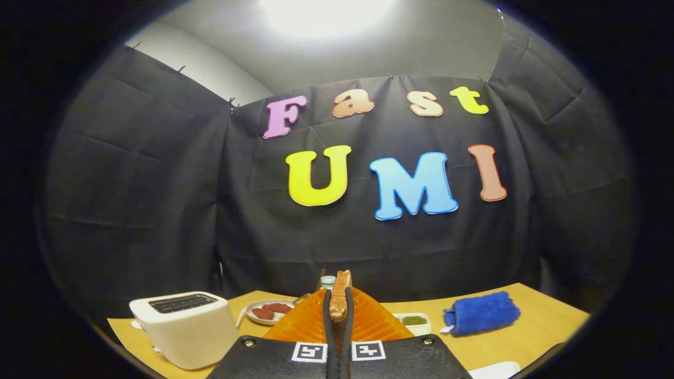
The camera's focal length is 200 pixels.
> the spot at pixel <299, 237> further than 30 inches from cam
nope
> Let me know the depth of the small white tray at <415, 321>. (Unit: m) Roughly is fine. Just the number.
0.17
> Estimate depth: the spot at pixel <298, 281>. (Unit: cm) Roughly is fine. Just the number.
33
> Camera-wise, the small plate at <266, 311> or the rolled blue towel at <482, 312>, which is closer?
rolled blue towel
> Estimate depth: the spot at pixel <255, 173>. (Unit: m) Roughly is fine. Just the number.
0.42
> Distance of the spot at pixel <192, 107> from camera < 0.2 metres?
nope
